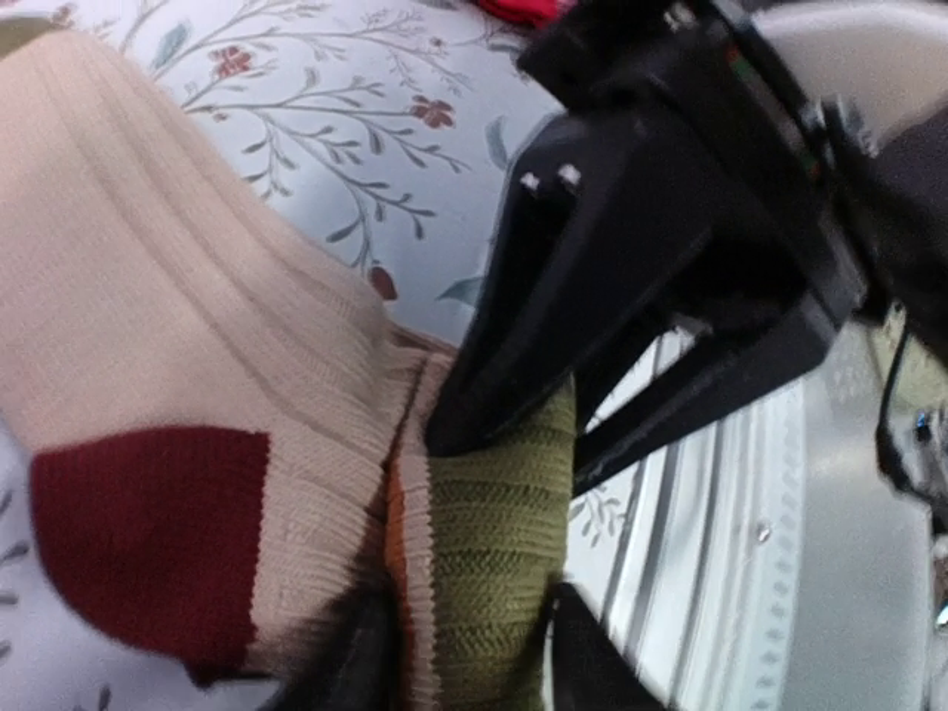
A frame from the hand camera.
jaws-to-olive green cuff at (x=496, y=563) translation - Right 0.4 cm, up 1.8 cm, back 0.4 cm.
